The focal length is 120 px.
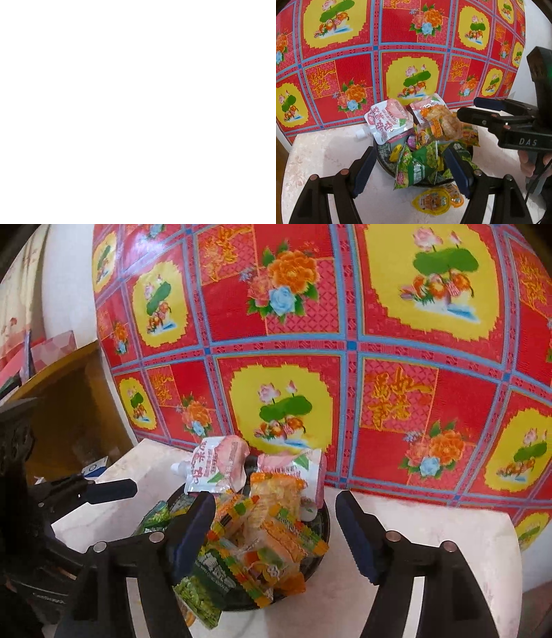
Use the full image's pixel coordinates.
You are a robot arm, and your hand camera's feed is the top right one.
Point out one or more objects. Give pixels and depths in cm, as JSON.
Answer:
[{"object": "dark round bowl", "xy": [385, 159], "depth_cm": 16.0}, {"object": "marble table", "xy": [320, 155], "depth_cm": 15.2}]

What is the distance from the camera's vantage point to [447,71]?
24.6cm

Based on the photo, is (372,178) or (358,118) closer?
(372,178)

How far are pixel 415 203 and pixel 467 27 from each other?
33.8cm

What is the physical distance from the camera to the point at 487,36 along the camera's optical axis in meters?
0.21

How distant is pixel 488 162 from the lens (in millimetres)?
175

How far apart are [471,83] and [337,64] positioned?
0.33 m

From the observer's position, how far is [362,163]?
0.08 m

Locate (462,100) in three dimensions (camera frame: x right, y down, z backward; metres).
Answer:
(0.143, -0.034, -0.322)

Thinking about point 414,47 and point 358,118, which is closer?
point 414,47

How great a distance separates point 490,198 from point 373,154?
190 mm

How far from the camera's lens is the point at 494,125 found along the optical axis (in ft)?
0.31

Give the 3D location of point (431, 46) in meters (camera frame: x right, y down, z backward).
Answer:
(0.034, -0.127, -0.199)

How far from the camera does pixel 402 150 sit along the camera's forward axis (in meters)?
0.14

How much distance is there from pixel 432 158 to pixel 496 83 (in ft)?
1.24

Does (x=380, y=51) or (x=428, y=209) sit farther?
(x=380, y=51)

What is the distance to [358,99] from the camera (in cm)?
20.9

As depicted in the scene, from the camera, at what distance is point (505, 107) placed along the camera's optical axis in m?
0.15
